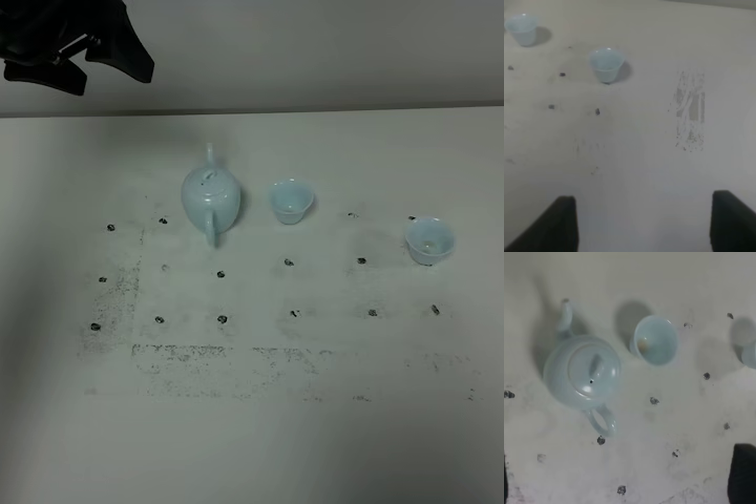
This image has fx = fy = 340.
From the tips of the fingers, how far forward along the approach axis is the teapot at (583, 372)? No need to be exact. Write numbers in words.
sixteen centimetres

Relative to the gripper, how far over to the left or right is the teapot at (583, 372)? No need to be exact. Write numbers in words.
three centimetres left

